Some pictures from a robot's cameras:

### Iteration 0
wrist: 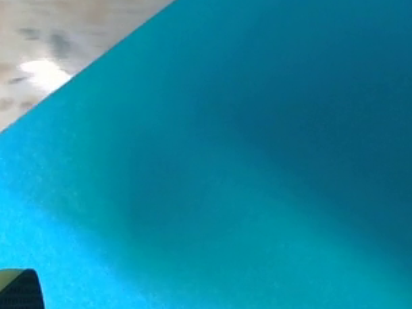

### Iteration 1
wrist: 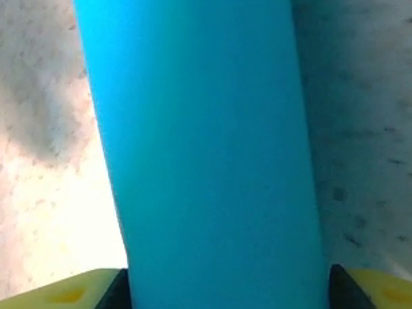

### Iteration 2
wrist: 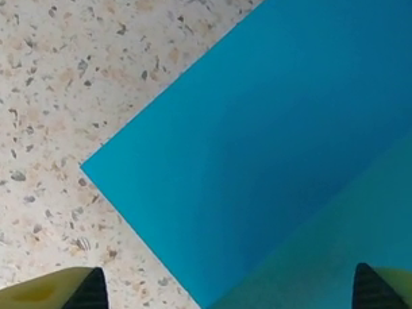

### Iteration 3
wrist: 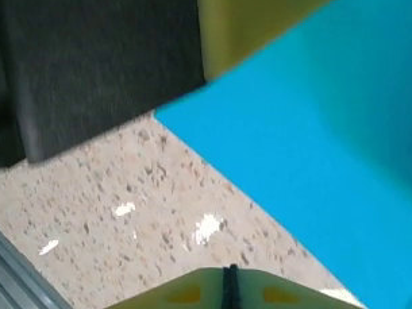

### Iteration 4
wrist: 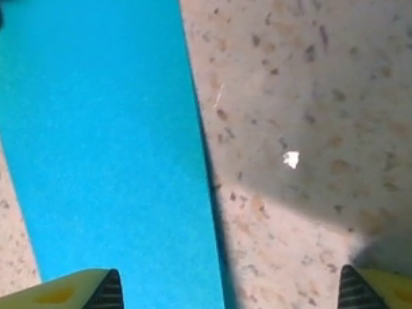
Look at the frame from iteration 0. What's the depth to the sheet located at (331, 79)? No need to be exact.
3 inches
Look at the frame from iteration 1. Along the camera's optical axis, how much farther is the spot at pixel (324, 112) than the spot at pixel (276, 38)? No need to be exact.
1 inch
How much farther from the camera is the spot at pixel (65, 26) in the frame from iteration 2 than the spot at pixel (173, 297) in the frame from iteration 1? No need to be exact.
4 inches
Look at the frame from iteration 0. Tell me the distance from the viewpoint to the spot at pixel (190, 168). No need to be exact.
4 inches
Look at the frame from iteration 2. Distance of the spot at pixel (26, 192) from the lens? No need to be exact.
7 inches
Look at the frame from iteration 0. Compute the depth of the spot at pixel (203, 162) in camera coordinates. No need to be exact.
4 inches
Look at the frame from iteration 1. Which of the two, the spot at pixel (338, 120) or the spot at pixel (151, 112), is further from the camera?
The spot at pixel (338, 120)
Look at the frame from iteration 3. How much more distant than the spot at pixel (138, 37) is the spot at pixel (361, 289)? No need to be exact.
2 inches
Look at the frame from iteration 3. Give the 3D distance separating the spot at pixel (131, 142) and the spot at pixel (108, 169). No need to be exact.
1 inch
